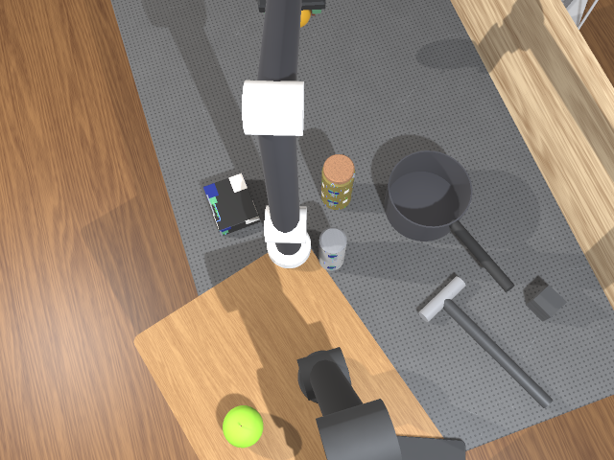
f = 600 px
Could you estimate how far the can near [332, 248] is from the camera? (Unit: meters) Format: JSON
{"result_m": 1.13}

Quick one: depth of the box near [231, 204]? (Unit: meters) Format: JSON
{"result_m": 1.26}

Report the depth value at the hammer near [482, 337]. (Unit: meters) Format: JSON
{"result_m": 1.18}

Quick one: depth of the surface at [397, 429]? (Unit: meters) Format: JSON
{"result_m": 1.15}

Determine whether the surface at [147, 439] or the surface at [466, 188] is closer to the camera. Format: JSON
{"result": "surface at [466, 188]"}

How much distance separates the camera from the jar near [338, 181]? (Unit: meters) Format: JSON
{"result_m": 1.15}

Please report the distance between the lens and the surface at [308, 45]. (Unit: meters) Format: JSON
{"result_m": 1.43}

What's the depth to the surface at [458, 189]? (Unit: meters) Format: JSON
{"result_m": 1.28}

